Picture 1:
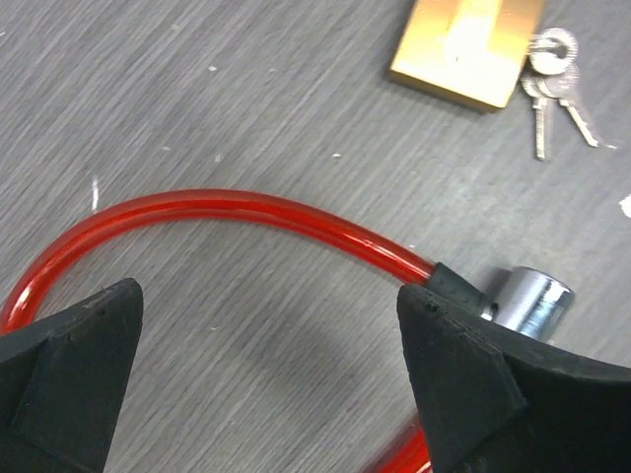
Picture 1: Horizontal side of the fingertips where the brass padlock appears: right
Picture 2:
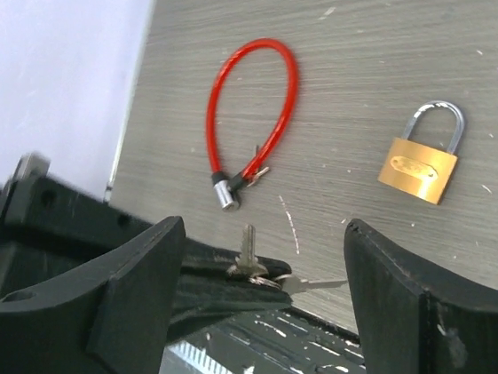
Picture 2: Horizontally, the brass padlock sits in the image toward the right.
